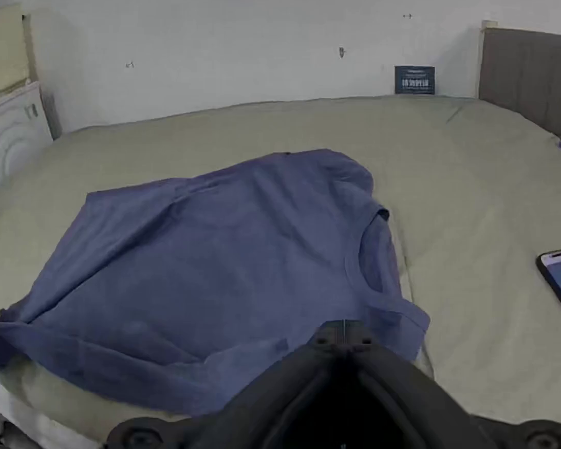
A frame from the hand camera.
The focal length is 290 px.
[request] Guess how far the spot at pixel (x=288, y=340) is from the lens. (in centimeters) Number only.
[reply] 28.9
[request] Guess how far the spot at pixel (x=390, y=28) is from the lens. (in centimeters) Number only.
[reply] 92.1
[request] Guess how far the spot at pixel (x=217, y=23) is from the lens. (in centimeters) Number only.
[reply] 100.8
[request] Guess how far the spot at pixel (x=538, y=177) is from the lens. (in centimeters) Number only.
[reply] 39.7
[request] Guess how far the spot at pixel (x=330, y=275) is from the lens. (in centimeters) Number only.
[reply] 34.5
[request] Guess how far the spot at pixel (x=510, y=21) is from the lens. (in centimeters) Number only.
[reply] 75.9
